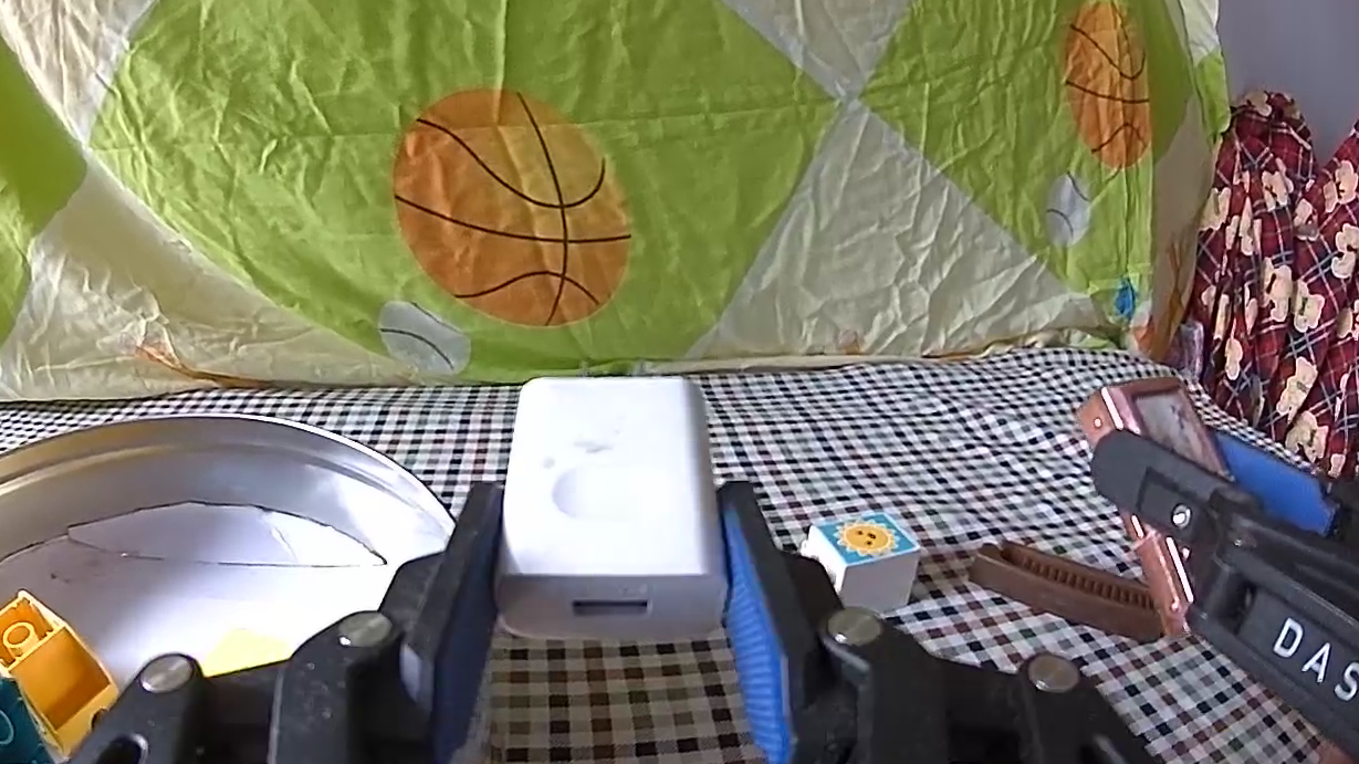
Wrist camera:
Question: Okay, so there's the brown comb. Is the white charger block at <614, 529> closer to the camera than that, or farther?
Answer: closer

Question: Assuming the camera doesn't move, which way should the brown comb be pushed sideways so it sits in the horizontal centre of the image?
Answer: left

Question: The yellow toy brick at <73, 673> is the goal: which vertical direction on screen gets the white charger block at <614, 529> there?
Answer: down

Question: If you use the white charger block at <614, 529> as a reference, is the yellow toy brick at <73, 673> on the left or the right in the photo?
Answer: left

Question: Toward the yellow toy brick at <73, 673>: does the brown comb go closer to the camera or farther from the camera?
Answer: closer

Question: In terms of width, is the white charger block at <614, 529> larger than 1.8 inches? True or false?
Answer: false

